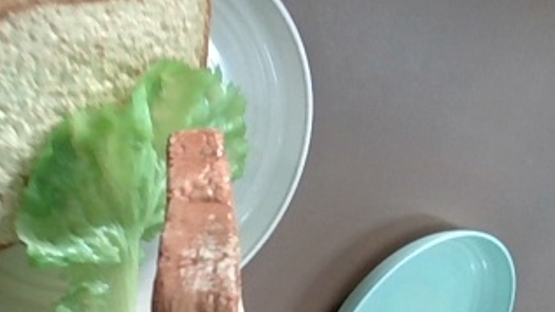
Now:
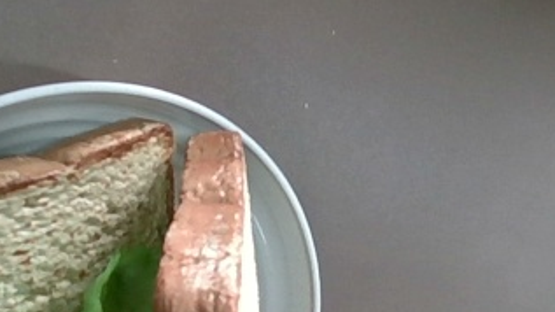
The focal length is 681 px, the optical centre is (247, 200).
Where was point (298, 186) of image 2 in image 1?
[307, 40]
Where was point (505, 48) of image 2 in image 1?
out of view
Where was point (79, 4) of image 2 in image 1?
out of view
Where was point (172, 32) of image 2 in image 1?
out of view
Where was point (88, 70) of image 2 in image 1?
out of view
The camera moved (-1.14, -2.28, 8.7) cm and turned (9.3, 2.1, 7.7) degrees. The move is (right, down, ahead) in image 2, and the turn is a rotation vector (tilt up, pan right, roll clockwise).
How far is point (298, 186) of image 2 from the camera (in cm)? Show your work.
Match in image 1: (307, 40)
Lens distortion: small
With the camera's turn undone = (307, 40) rotated by (-9.3, -2.1, -7.7) degrees = (267, 149)
Shift in y = 149 − 186 = -37 px
Pixels from centre = 149 − 200 = -51 px
Depth = (focal length × move down − pixels from centre × move ahead) / shift = (681 × (-2.28) − (-51) × 8.7) / (-37) = (-1552.68 − (-443.7)) / (-37) = -1108.98 / (-37) = 30.0 cm
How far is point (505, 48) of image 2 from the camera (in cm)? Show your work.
Match in image 1: out of view, so can't triangulate
Estimated depth ≈ 36.3 cm
